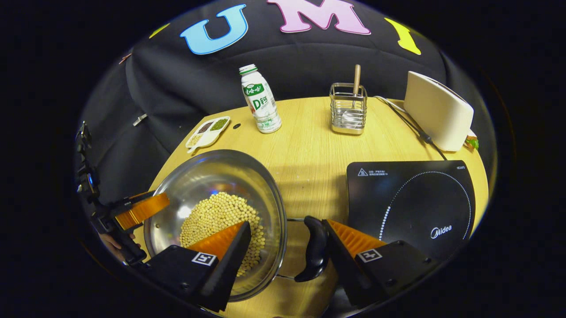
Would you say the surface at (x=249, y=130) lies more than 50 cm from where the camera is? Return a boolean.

false

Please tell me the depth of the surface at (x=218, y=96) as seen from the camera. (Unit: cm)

about 56.7 cm

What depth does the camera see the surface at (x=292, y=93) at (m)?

about 0.553 m

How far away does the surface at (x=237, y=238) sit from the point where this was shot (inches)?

about 4.0 in

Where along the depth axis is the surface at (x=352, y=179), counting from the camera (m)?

about 0.162 m

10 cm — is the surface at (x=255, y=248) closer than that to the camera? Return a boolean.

false

